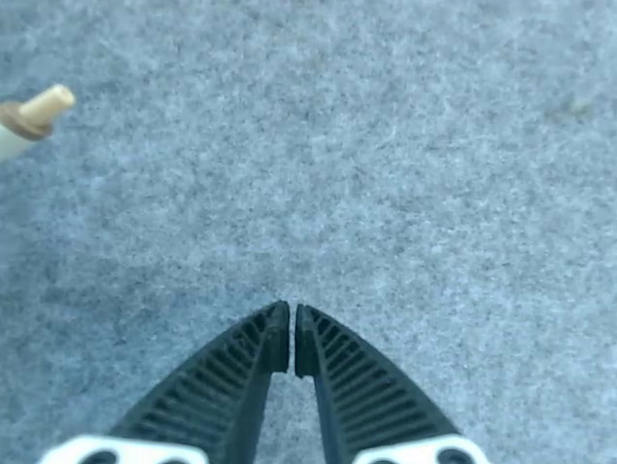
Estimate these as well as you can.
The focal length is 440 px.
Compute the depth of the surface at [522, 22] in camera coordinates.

That's 15.6 cm.

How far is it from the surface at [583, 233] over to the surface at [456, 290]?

Straight line: 4.7 cm.

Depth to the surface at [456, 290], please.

Somewhere near 13.9 cm.

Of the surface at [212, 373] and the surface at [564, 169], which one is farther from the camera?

The surface at [564, 169], I'd say.

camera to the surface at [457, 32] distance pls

Around 15.5 cm.

